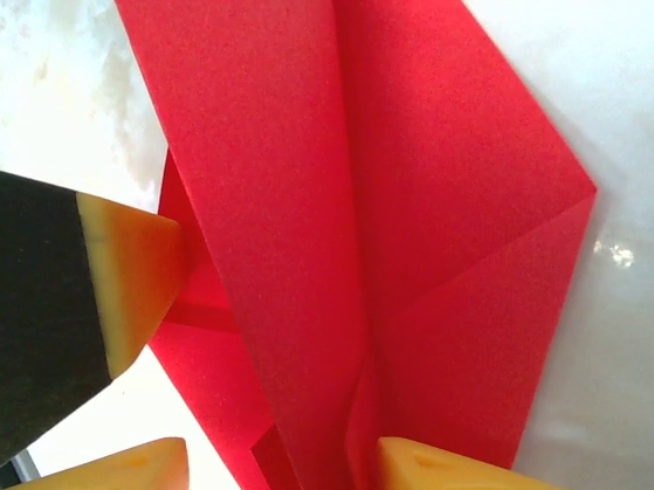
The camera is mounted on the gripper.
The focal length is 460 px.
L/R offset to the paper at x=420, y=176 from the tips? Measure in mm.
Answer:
About 29 mm right.
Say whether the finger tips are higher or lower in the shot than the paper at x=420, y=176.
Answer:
The finger tips are lower in the shot.
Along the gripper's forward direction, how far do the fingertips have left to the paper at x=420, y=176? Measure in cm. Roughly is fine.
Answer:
Looks like 3 cm.
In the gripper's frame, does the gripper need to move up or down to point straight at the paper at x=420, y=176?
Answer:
Go up.
